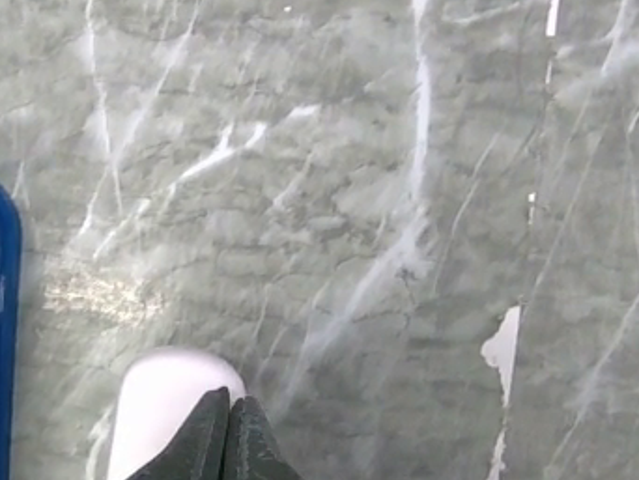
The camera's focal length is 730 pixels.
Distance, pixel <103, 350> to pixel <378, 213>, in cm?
8.3 centimetres
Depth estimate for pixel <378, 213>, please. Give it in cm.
20.5 centimetres
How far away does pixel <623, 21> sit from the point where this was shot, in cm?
22.5 centimetres
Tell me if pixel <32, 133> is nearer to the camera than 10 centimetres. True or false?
false
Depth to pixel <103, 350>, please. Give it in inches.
7.3 inches
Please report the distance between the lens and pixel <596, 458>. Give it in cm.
20.6 centimetres
